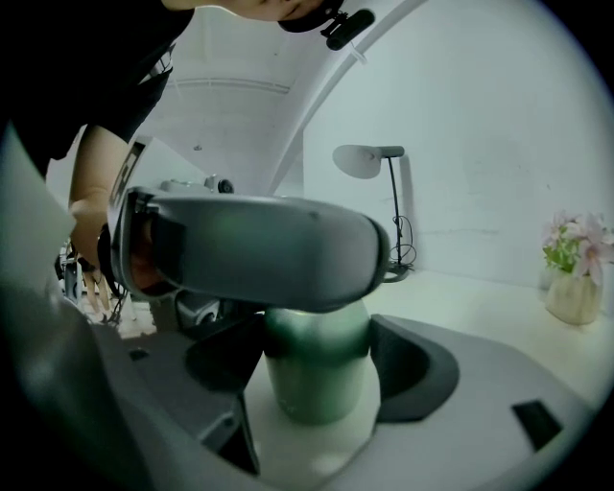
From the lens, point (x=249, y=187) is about 4652 millimetres away.
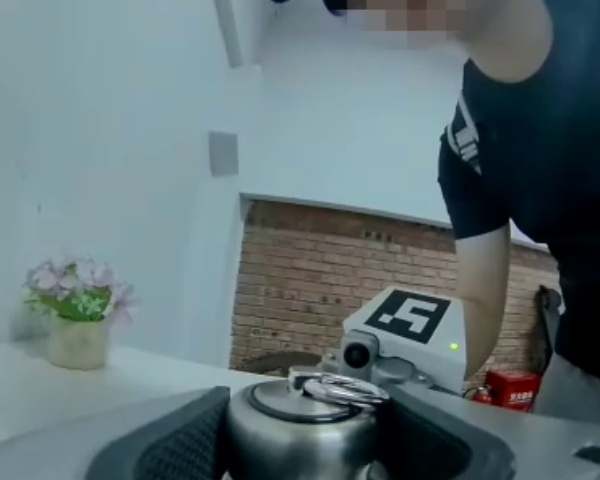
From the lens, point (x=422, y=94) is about 1497 millimetres away.
